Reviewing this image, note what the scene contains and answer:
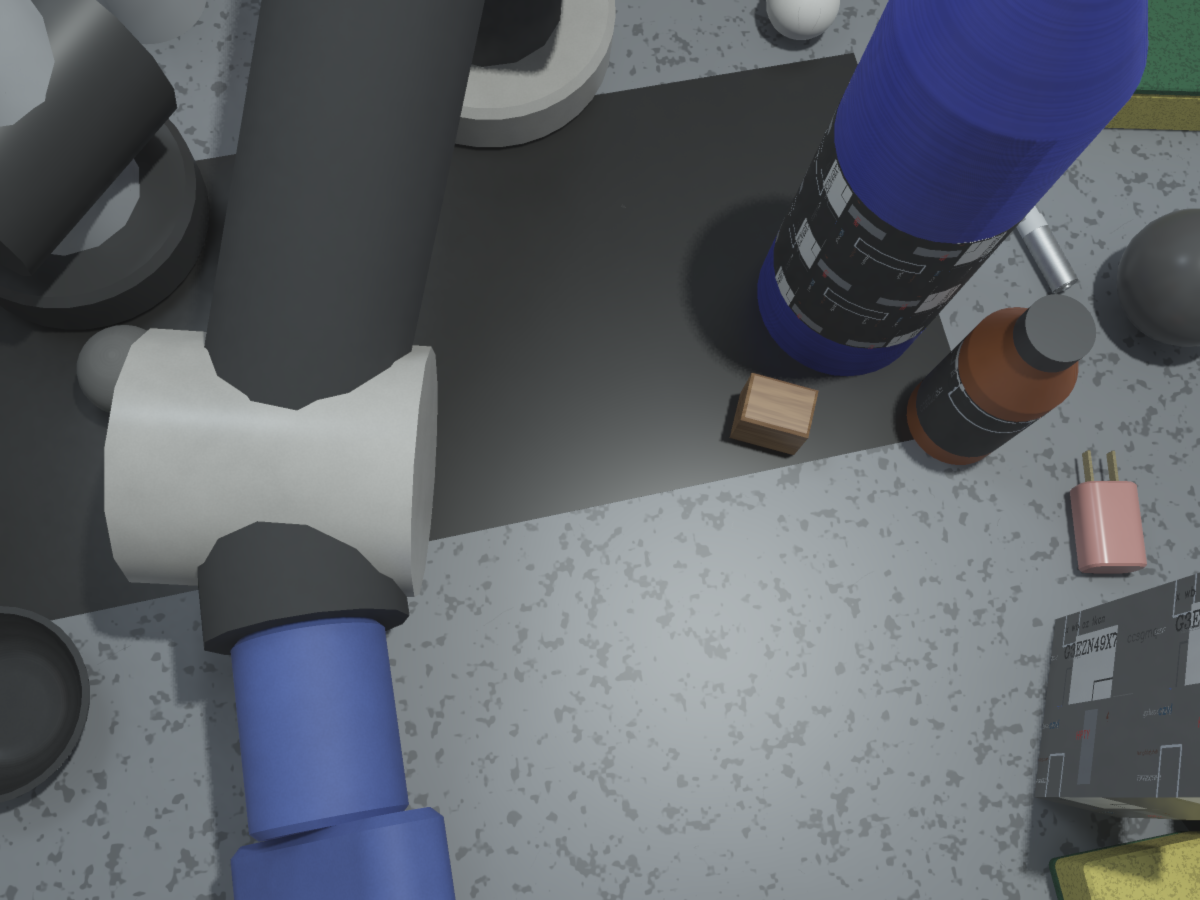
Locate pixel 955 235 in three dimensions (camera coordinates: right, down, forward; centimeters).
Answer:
(13.7, -8.3, 46.3)

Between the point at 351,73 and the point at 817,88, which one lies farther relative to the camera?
the point at 817,88

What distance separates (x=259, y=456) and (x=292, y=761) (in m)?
0.110

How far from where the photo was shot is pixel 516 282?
0.619 meters

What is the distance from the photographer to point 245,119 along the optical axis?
0.440 meters

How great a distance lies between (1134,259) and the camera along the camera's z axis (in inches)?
23.63

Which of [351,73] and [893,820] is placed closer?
[351,73]

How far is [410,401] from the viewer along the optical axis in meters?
0.452

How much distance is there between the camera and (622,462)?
0.596 m

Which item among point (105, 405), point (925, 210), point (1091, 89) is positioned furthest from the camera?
point (105, 405)

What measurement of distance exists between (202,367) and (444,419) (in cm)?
16.0

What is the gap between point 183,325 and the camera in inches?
23.60

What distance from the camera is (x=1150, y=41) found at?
2.099ft

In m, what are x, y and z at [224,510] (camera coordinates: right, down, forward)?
(-0.138, 0.022, 0.443)

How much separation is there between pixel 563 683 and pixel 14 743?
24.6 cm

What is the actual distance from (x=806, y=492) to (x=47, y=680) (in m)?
0.367

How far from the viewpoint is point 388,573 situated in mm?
460
